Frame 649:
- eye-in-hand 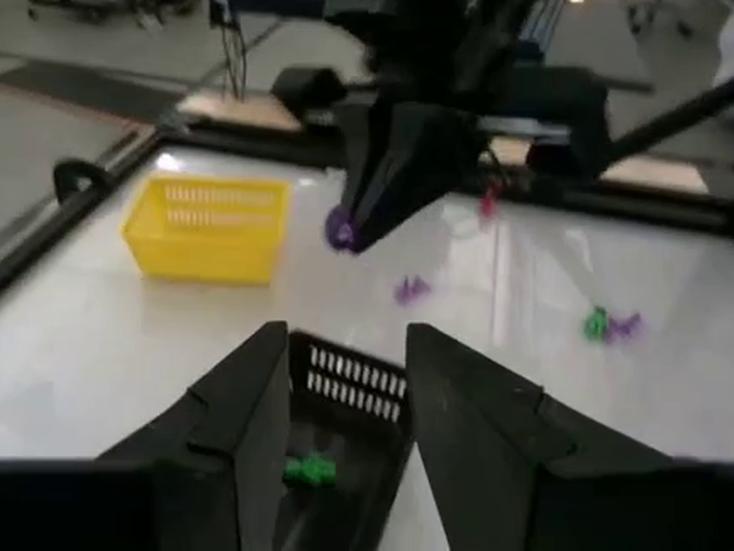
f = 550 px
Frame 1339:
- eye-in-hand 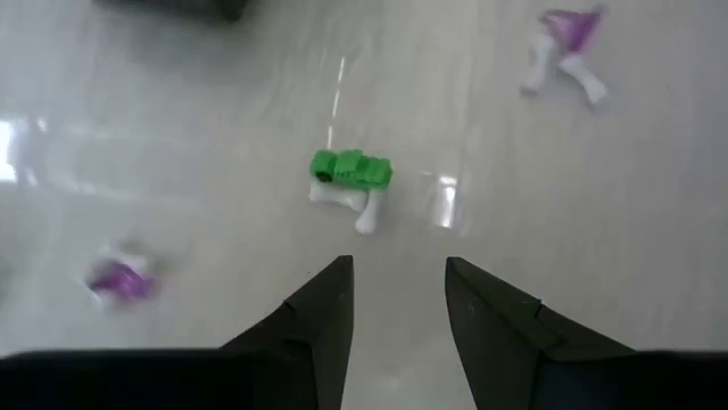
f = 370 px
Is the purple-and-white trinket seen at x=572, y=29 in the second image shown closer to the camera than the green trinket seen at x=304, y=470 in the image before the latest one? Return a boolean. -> True
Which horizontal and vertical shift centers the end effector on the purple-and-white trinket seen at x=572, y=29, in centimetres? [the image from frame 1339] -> Right: 8.1 cm and up: 7.5 cm
